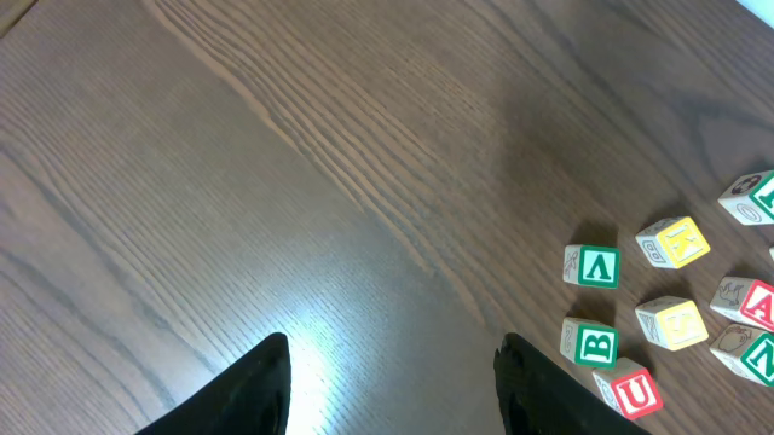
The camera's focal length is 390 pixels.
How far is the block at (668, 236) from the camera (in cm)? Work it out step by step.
Actual size ~ 3.6 cm
Opposite edges: (659, 221), (685, 264)
Size in the image = sqrt((685 - 659)**2 + (264 - 221)**2) = 50 px
Distance from the camera = focal length * actual size / size in the image = 390 * 3.6 / 50 = 28.1 cm
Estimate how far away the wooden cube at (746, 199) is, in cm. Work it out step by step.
Actual size ~ 3.9 cm
Opposite edges: (746, 175), (746, 224)
Size in the image = 224 - 175 = 49 px
Distance from the camera = focal length * actual size / size in the image = 390 * 3.9 / 49 = 31.0 cm
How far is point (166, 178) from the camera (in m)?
0.355
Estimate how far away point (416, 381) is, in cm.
32.7
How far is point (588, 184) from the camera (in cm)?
33.1
